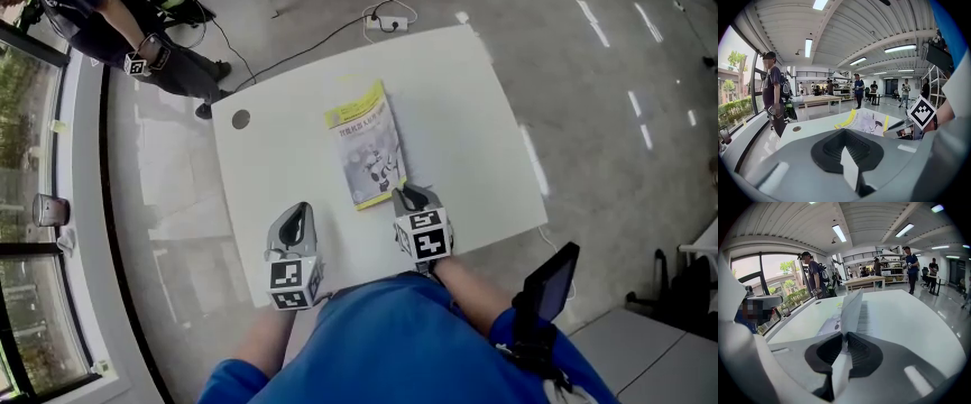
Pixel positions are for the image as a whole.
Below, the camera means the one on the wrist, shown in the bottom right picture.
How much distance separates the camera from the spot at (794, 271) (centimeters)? ~177.9 centimeters
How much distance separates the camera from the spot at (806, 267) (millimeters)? ~2274 millimeters
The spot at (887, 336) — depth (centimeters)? ~12.9 centimeters
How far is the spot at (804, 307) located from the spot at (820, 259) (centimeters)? ~290.3 centimeters
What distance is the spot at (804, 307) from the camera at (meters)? ~1.989 meters
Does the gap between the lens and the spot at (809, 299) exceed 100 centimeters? Yes
